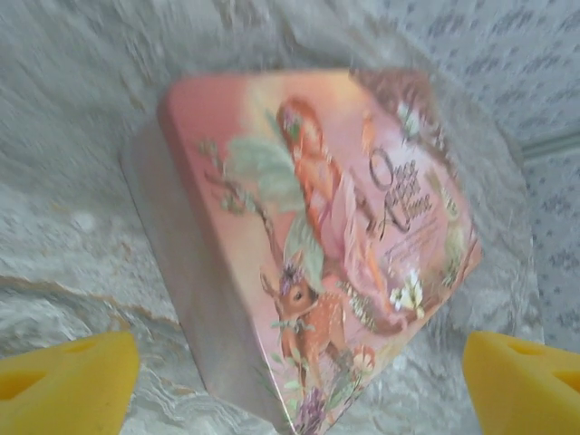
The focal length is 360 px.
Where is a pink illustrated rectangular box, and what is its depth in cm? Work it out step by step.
Location: (301, 203)
Edge pixels: (260, 74), (359, 391)
Apparent size = sqrt((359 - 260)^2 + (391 - 74)^2) = 332 px
True size: about 17.6 cm
Distance = focal length * true size / apparent size = 360 * 17.6 / 332 = 19.1 cm
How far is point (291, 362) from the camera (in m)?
0.164
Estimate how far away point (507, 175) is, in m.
0.652
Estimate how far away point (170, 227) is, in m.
0.186
